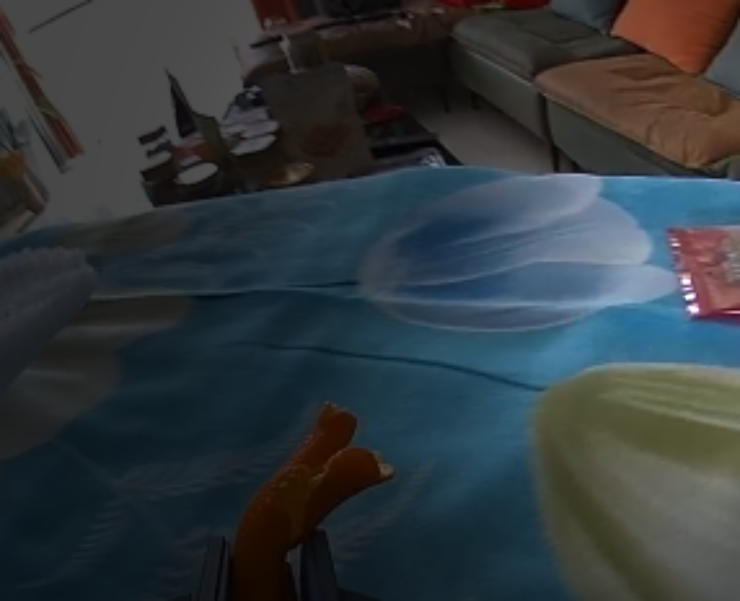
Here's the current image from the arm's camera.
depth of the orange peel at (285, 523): 0.106 m
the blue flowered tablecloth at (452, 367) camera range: 0.187 m
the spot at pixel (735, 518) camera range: 0.125 m
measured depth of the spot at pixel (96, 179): 3.006 m
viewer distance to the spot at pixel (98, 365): 0.236 m
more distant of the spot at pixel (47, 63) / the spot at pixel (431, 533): The spot at pixel (47, 63)
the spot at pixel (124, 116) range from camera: 3.566 m
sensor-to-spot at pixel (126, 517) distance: 0.166 m
